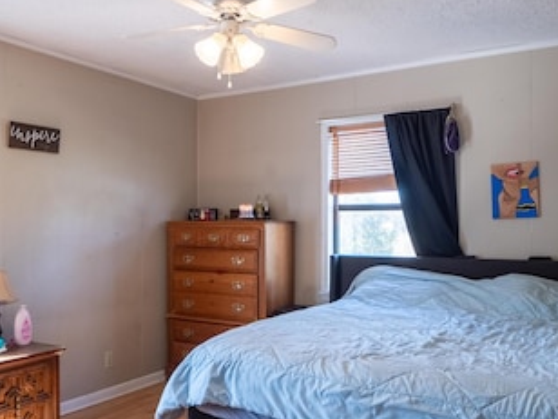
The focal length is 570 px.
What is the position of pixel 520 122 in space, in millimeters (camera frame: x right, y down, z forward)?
(1730, -617, 4180)

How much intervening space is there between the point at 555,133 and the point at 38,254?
372cm

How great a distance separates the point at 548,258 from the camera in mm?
4024

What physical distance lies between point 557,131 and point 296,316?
227 cm

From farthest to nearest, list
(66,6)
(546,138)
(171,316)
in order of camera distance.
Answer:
(171,316), (546,138), (66,6)

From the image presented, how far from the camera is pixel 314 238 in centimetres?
490

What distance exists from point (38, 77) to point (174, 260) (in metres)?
1.85

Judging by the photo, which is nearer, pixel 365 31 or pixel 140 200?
pixel 365 31

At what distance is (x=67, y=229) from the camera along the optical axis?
4145mm

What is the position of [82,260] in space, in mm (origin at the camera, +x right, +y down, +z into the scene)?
(-1503, 392, 4251)

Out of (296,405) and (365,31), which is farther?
(365,31)

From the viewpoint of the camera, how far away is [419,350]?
2.59 m

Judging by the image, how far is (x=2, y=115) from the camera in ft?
12.2

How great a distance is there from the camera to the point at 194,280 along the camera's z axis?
4817mm

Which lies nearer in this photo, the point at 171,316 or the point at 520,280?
the point at 520,280

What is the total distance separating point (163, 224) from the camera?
506 cm

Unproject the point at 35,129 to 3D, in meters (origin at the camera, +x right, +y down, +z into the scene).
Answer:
(-1.69, -0.55, 3.89)

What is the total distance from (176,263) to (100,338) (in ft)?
3.02

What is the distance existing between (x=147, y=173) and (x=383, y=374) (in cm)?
325

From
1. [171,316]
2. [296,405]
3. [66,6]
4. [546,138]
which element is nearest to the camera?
[296,405]

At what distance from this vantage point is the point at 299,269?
495 cm

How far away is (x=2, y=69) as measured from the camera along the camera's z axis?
3746 mm

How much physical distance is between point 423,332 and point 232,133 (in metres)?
2.95
